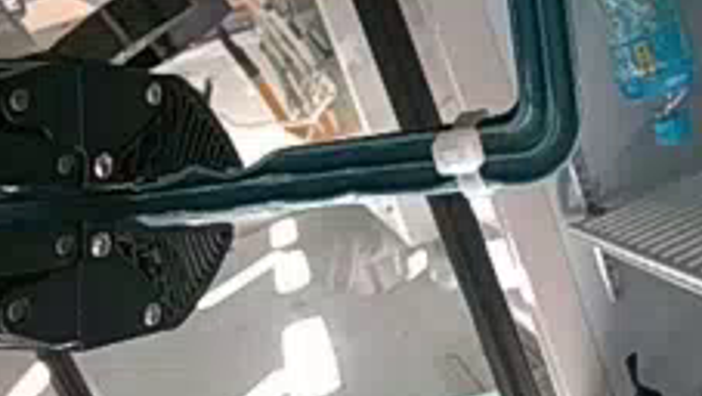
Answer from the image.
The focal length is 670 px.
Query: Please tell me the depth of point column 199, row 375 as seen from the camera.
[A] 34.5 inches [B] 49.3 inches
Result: [A]
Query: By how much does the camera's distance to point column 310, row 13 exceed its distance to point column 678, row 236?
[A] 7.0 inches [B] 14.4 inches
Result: [A]
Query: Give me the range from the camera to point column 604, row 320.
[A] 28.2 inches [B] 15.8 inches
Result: [A]
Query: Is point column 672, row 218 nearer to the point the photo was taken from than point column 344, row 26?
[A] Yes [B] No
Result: [A]
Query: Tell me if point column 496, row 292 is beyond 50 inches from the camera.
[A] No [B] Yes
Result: [A]
